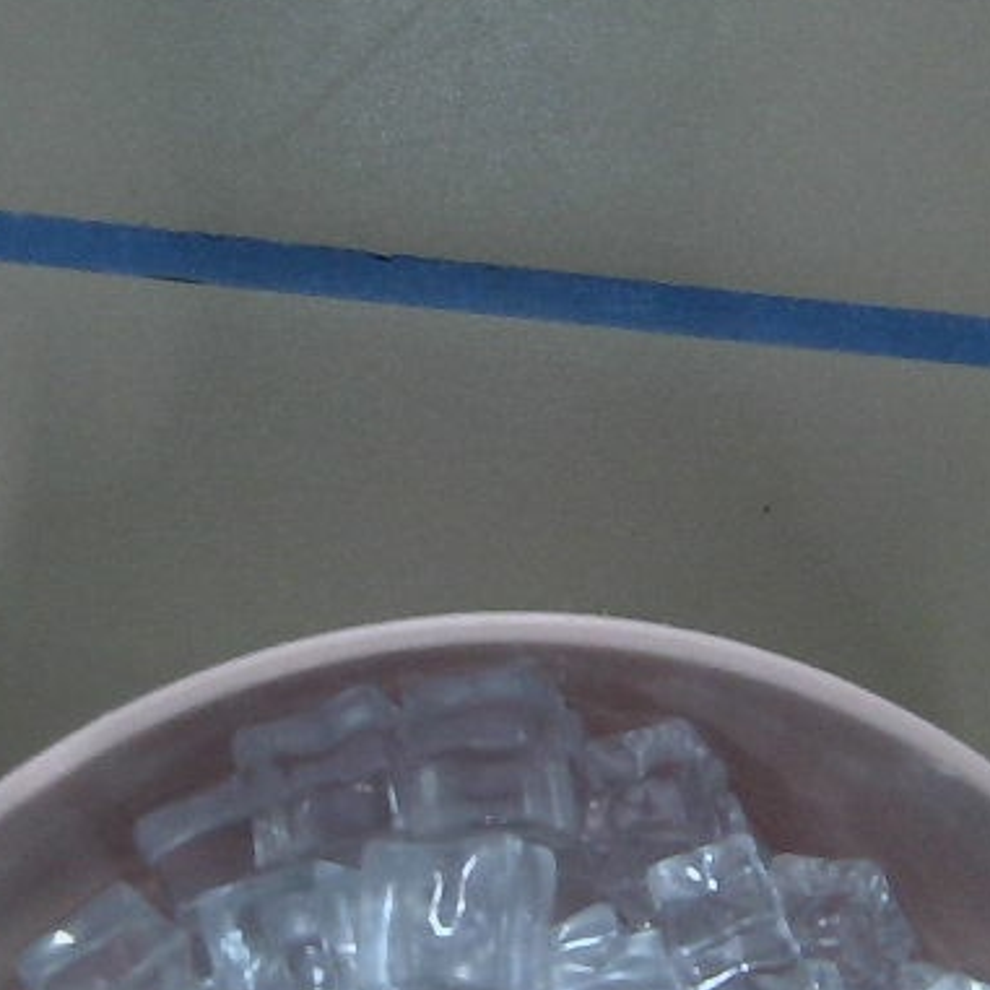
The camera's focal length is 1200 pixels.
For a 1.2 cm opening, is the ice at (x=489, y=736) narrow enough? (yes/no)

no

